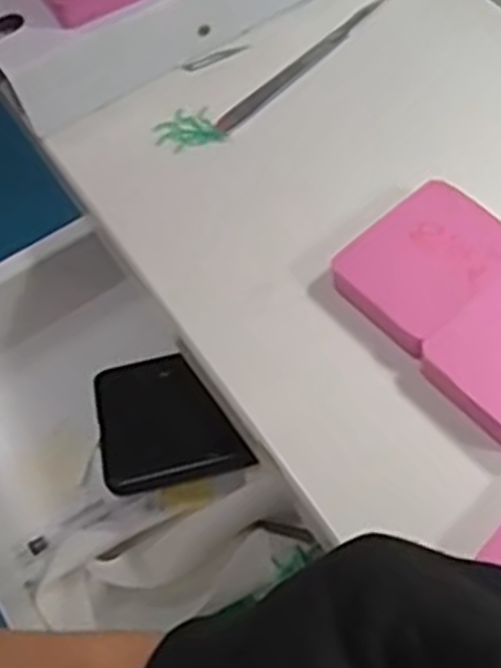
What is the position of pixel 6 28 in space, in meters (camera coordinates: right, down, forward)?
(-0.122, -0.155, 0.460)

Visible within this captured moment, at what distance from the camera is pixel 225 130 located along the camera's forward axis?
46.1 centimetres

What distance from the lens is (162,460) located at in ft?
1.585

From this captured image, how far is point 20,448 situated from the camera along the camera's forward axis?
50.8 cm

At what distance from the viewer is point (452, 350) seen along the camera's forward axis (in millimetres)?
356

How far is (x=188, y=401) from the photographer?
1.629ft

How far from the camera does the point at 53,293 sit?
1.761ft

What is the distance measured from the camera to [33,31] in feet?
1.485

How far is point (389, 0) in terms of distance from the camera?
49.5cm

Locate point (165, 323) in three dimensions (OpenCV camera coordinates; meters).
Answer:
(-0.047, -0.007, 0.520)

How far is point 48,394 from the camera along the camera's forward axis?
51.7 centimetres

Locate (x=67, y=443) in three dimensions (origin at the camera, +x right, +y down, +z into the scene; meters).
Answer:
(-0.097, 0.058, 0.505)
